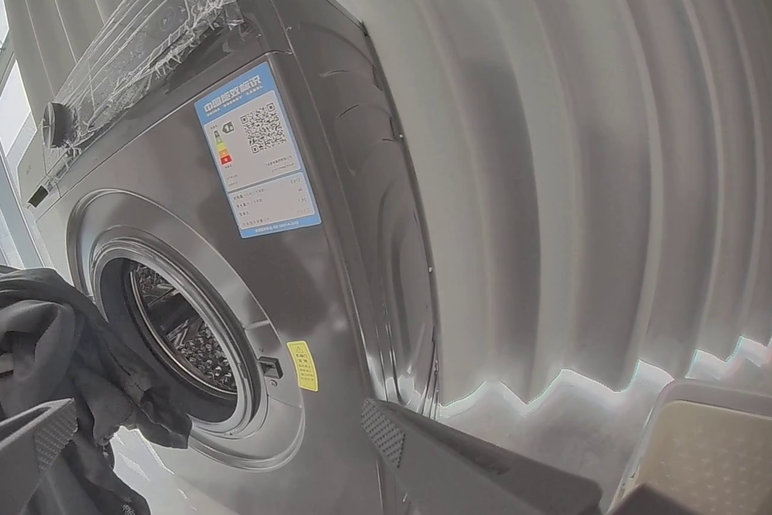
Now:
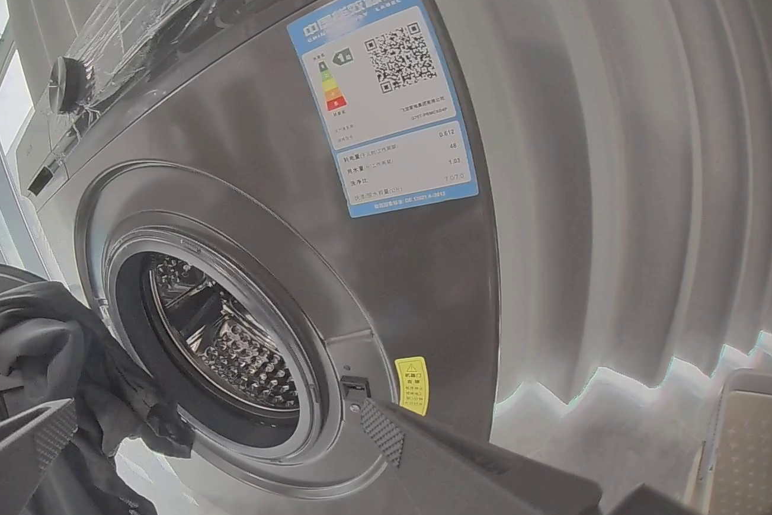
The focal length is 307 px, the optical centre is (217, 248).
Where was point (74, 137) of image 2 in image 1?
[63, 165]
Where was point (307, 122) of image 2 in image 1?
[210, 171]
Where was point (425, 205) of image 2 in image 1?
[287, 231]
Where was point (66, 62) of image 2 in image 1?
[54, 107]
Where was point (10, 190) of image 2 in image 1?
[10, 190]
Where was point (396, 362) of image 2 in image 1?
[288, 345]
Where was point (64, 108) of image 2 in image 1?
[54, 143]
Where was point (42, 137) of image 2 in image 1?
[39, 161]
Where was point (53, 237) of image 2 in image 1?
[49, 242]
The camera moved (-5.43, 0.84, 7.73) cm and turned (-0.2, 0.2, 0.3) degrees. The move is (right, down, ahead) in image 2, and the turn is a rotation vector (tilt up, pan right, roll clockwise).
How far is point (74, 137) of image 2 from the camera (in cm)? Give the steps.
In image 1: (63, 165)
Lens distortion: too large to triangulate
Depth ≈ 30.1 cm
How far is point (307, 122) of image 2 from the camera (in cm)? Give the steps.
In image 1: (210, 171)
Lens distortion: too large to triangulate
Depth ≈ 15.5 cm
